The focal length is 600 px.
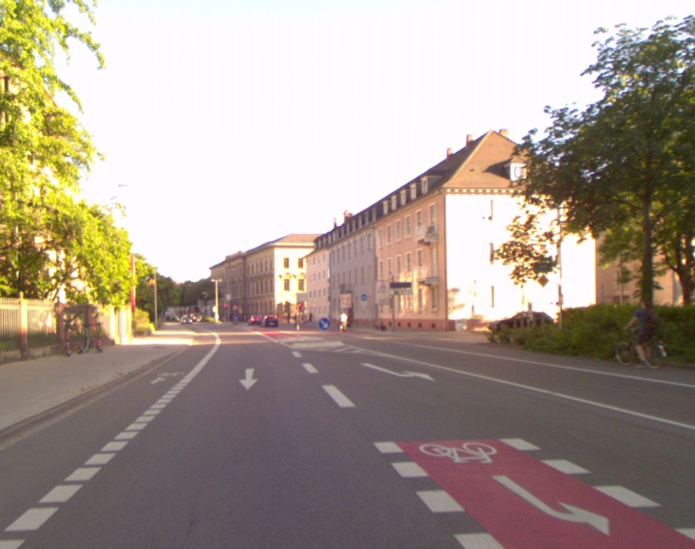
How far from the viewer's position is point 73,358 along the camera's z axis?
68.0ft

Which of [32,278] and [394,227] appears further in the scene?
[394,227]

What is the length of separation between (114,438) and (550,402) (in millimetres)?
7291

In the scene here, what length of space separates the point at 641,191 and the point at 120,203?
19.7 meters

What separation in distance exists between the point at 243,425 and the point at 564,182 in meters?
14.3

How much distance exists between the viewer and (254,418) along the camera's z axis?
9.55m

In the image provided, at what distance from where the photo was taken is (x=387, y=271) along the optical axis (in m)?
64.1

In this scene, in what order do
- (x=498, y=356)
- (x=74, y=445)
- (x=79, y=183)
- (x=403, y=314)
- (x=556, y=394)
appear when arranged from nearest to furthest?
1. (x=74, y=445)
2. (x=556, y=394)
3. (x=498, y=356)
4. (x=79, y=183)
5. (x=403, y=314)

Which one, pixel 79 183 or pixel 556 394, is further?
pixel 79 183

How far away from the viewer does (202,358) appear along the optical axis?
23008 millimetres

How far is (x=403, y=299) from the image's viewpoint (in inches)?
2333

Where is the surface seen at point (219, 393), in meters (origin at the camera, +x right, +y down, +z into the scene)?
(-2.87, 2.61, 12.77)

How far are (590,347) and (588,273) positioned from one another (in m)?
31.9

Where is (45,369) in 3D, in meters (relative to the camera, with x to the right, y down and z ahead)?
(-9.10, 2.83, 16.78)

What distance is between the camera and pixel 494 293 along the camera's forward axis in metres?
49.9

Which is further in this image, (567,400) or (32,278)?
(32,278)

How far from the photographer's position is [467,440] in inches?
310

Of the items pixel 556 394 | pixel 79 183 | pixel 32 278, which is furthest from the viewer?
pixel 32 278

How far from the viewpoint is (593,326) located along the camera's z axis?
76.2 feet

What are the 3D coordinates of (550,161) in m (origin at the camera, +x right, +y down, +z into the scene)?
(5.86, -3.31, 19.48)

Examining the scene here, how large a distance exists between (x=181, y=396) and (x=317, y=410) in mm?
3687

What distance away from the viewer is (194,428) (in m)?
8.83

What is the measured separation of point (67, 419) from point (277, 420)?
12.7ft
